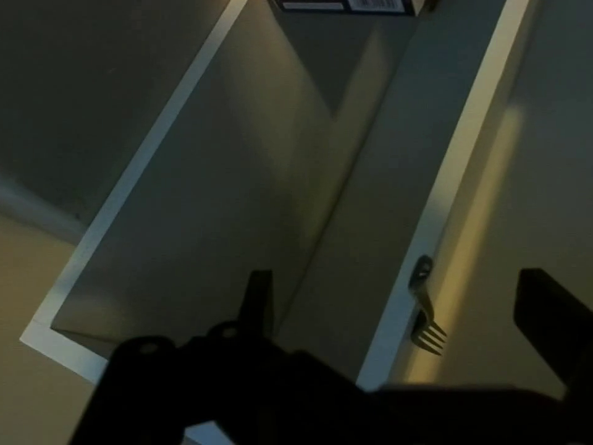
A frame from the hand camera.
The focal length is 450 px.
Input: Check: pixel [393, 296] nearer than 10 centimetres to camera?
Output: No
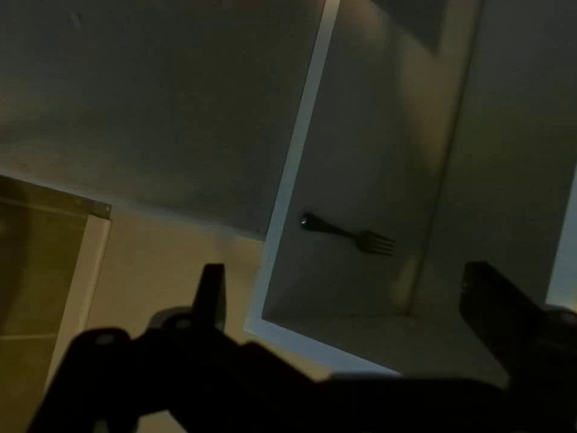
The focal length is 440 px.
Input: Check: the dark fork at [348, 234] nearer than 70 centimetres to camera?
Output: Yes
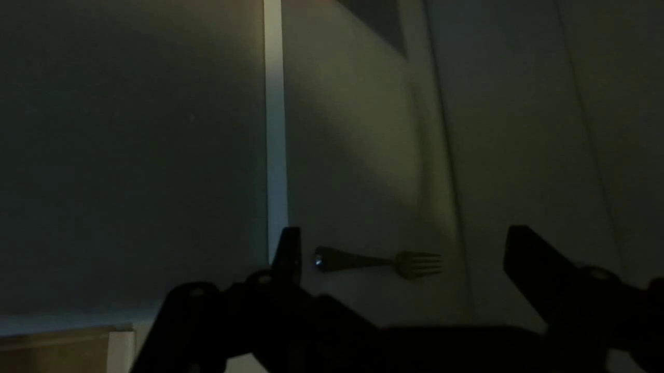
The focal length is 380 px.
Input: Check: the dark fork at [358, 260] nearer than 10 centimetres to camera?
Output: No
